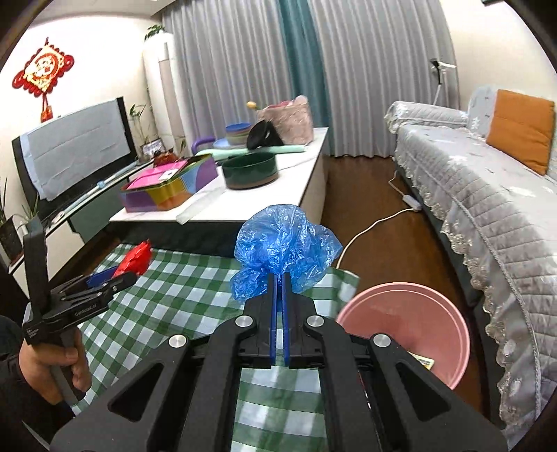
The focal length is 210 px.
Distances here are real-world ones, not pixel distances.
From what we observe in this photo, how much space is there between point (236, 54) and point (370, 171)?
70.25 inches

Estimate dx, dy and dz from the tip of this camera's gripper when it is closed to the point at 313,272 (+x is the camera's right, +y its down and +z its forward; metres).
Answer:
(0.021, -0.008, 0.005)

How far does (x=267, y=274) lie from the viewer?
0.438 ft

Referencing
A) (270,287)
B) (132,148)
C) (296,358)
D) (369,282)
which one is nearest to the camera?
(296,358)

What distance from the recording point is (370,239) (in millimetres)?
907

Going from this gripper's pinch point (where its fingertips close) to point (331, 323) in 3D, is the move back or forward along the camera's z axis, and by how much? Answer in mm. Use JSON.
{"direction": "back", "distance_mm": 52}

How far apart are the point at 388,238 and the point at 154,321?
93.7 cm

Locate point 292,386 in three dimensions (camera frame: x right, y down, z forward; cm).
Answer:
(1.7, 19.7, 21.3)

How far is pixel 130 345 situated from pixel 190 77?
2.587m

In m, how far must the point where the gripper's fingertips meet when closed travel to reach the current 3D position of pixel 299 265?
0.018

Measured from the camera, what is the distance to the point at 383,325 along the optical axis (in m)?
0.394

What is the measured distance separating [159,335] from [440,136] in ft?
4.594

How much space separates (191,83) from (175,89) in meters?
0.368

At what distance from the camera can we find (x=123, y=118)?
128.7 centimetres

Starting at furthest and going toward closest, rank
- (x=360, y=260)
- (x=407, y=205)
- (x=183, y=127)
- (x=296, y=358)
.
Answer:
(x=183, y=127)
(x=407, y=205)
(x=360, y=260)
(x=296, y=358)

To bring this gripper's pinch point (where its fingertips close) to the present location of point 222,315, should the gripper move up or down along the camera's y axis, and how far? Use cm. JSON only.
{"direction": "down", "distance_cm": 10.8}

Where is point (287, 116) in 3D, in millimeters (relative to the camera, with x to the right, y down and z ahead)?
(38, -450, 777)

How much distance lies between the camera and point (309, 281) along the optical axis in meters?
0.134

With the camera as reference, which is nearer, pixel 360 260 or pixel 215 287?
pixel 215 287

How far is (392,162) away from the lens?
5.786 feet

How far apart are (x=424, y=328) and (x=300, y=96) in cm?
98.5

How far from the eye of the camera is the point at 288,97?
1821 millimetres

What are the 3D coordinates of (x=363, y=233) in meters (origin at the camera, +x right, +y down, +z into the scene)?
(0.401, 0.025, 0.952)

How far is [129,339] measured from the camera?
285mm

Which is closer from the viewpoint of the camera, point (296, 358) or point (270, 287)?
point (296, 358)

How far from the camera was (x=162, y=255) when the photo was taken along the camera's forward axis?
19.37 inches

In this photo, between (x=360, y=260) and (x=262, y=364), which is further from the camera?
(x=360, y=260)
